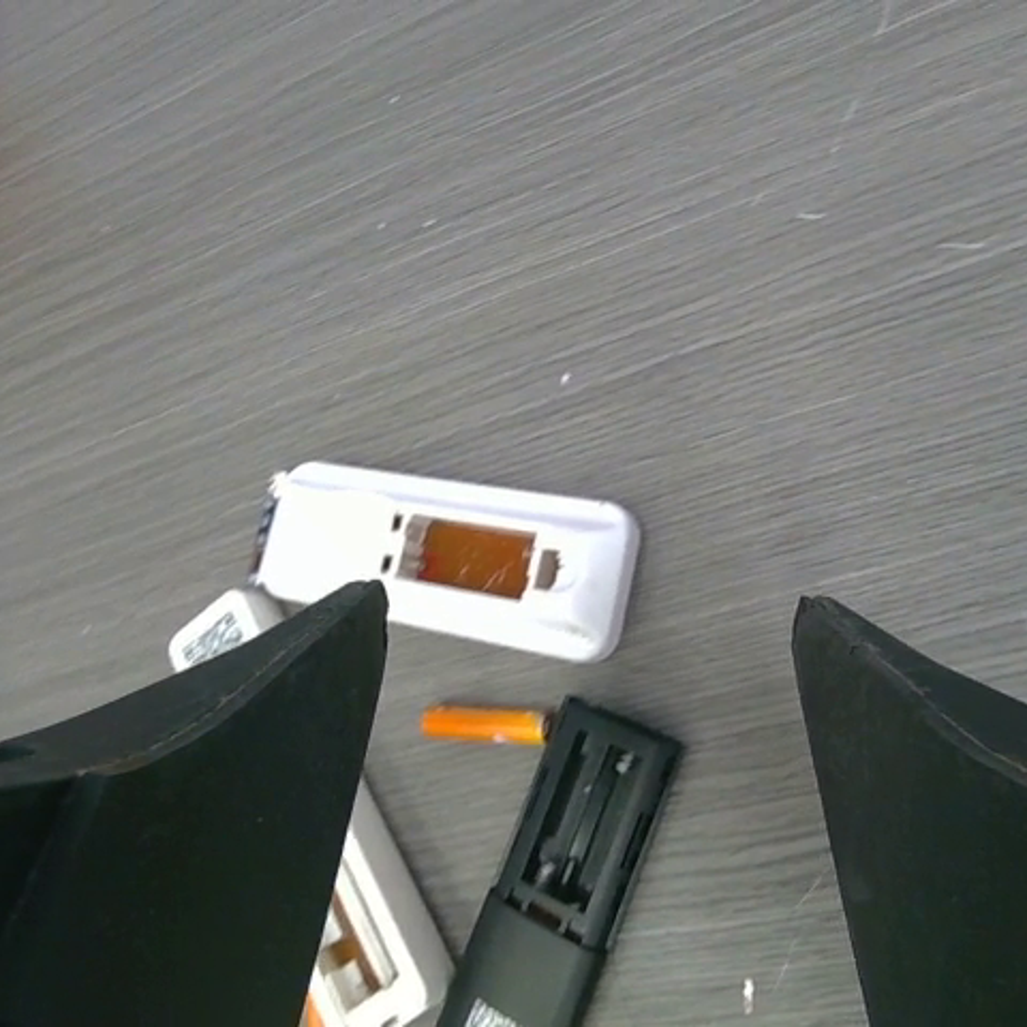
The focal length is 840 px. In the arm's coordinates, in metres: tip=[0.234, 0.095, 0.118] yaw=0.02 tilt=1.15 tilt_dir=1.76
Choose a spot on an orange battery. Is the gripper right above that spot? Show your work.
Orange battery: at (443, 722)
Spot straight below the gripper: (725, 655)
Offset right in the image: about -0.087 m
Offset up in the image: about -0.019 m
Image right, in the arm's axes = (cos(yaw), sin(yaw)) = (cos(0.02), sin(0.02)) = (1.000, 0.020)
Image up, in the arm's axes = (-sin(yaw), cos(yaw)) = (-0.020, 1.000)
Move = offset right * image right + offset up * image up = -0.087 * (1.000, 0.020) + (-0.019) * (-0.020, 1.000) = (-0.087, -0.021) m
Goal = tip + move = (0.234, 0.095) + (-0.087, -0.021) = (0.147, 0.074) m
Length of the move = sqrt((-0.087)^2 + (-0.021)^2) = 0.089 m
Lined up (within 0.02 m)? 0.089 >= 0.02, so no
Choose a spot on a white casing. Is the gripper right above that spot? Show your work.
White casing: at (339, 518)
Spot straight below the gripper: (725, 655)
Offset right in the image: about -0.124 m
Offset up in the image: about 0.046 m
Image right, in the arm's axes = (cos(yaw), sin(yaw)) = (cos(0.02), sin(0.02)) = (1.000, 0.020)
Image up, in the arm's axes = (-sin(yaw), cos(yaw)) = (-0.020, 1.000)
Move = offset right * image right + offset up * image up = -0.124 * (1.000, 0.020) + 0.046 * (-0.020, 1.000) = (-0.125, 0.044) m
Goal = tip + move = (0.234, 0.095) + (-0.125, 0.044) = (0.109, 0.139) m
Length of the move = sqrt((-0.125)^2 + 0.044^2) = 0.133 m
Lined up (within 0.02 m)? 0.133 >= 0.02, so no
